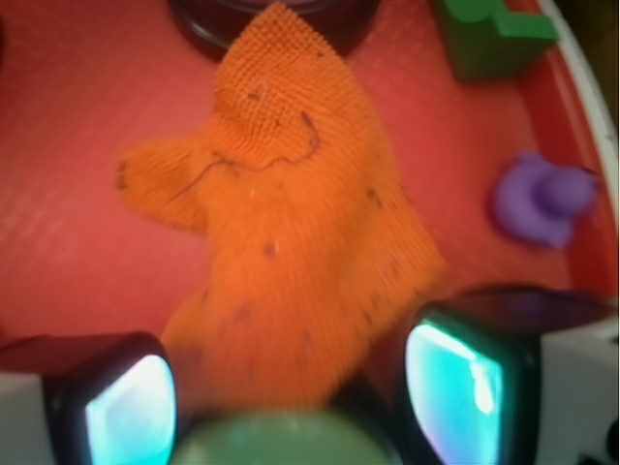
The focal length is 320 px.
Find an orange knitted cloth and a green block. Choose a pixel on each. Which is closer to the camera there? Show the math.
Orange knitted cloth: pixel (291, 242), depth ≈ 7.3 cm
Green block: pixel (490, 33), depth ≈ 10.6 cm
Comparison: 7.3 < 10.6
Answer: orange knitted cloth
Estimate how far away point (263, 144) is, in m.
0.092
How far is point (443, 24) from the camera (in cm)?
12.3
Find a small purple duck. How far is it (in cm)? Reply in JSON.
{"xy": [543, 199], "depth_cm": 10.7}
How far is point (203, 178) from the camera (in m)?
0.083
